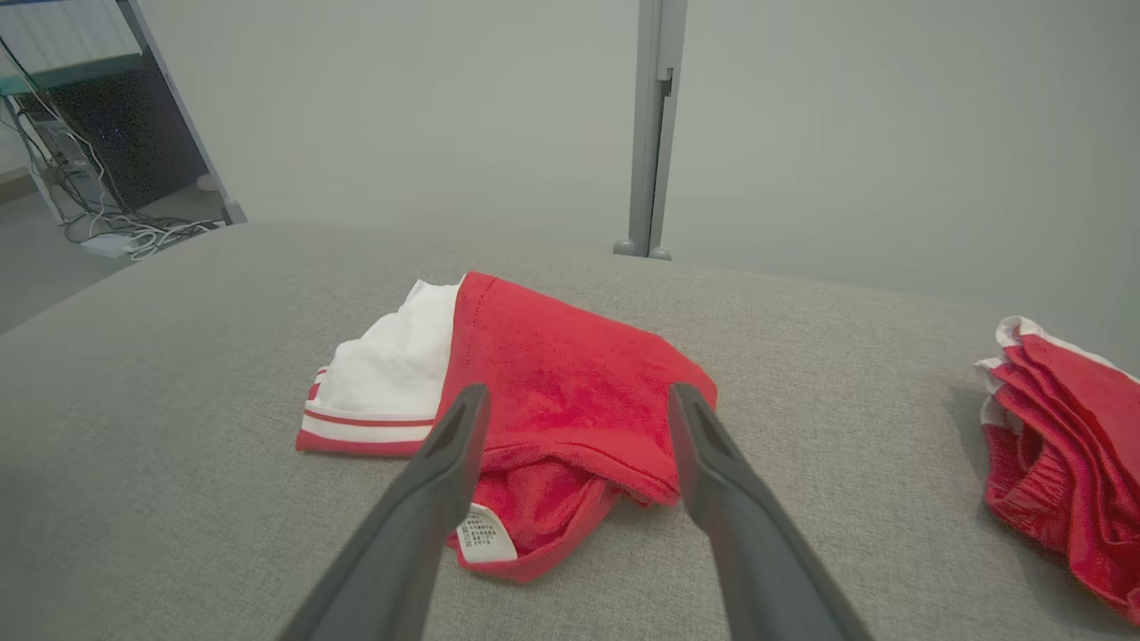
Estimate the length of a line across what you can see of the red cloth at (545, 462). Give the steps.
Physical size ≈ 13.8 cm
Opposite edges: (504, 577), (598, 315)
Apparent size = √((598 − 504)² + (577 − 315)²) = 278 px
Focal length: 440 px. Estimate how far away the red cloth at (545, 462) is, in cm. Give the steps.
Depth = focal length × physical size ÷ apparent size = 440 × 13.8 ÷ 278 = 21.8 cm
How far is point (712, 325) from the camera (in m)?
0.349
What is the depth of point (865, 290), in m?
0.419
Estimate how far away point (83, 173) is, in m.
1.556
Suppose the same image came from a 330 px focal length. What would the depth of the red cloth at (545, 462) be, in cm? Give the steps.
Depth = focal length × physical size ÷ apparent size = 330 × 13.8 ÷ 278 = 16.4 cm
